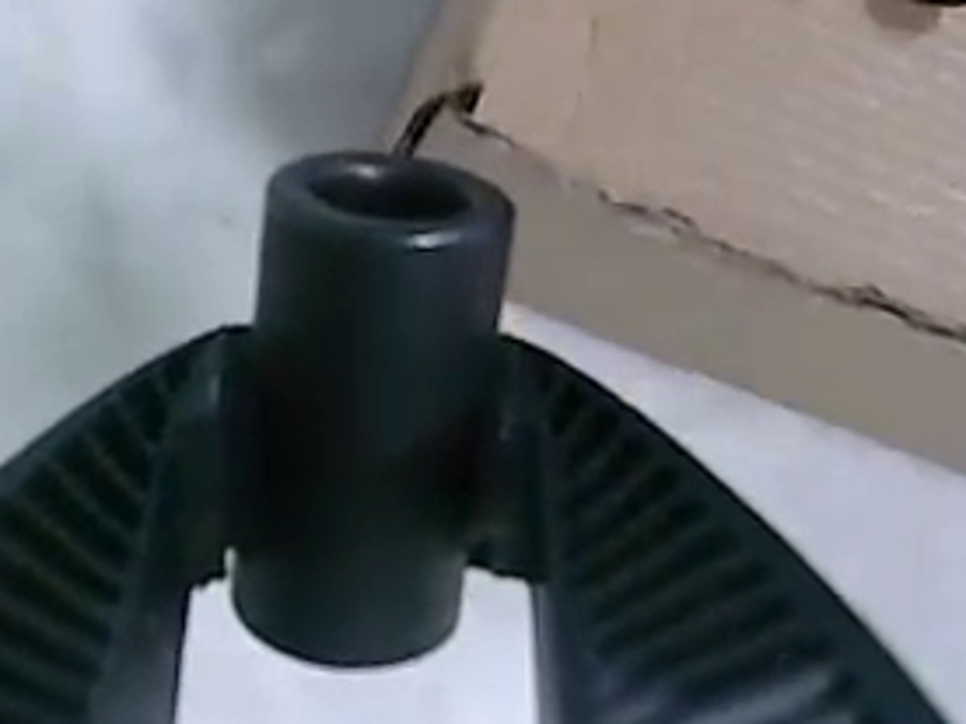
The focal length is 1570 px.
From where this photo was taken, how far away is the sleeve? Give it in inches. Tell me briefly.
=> Its depth is about 5 inches.
